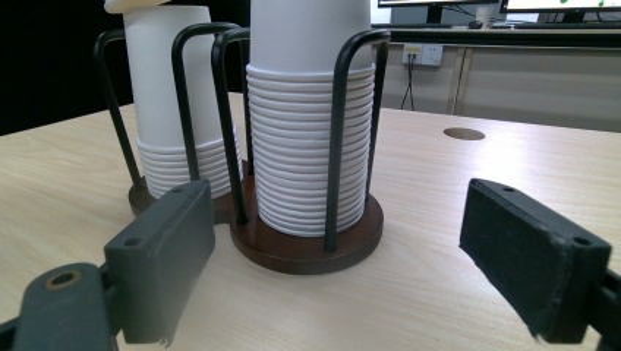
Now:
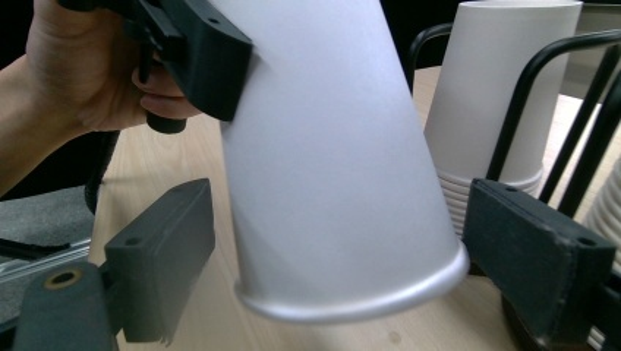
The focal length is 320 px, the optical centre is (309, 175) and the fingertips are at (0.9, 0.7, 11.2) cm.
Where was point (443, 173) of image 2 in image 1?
[152, 147]
